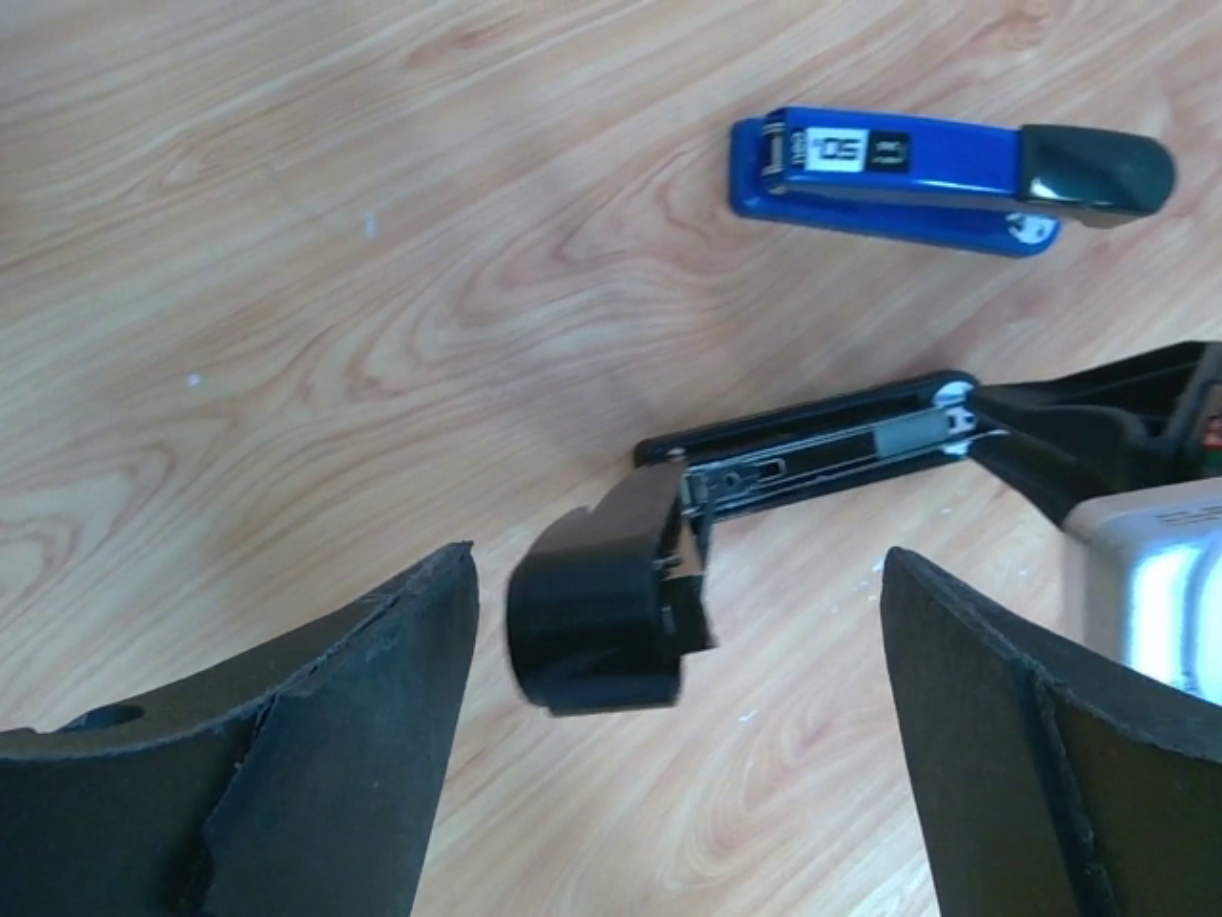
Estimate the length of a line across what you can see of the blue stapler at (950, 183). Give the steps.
Actual size ≈ 14.9 cm
Edges: (731, 168), (1165, 199)
Size in the image = √((1165 − 731)² + (199 − 168)²) = 435 px
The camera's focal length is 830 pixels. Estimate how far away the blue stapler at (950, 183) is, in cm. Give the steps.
Distance = focal length × actual size ÷ size in the image = 830 × 14.9 ÷ 435 = 28.4 cm
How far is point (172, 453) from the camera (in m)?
0.223
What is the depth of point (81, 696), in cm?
21.9
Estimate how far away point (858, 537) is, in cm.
32.2
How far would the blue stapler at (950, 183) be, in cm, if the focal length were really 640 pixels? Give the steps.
Distance = focal length × actual size ÷ size in the image = 640 × 14.9 ÷ 435 = 21.9 cm
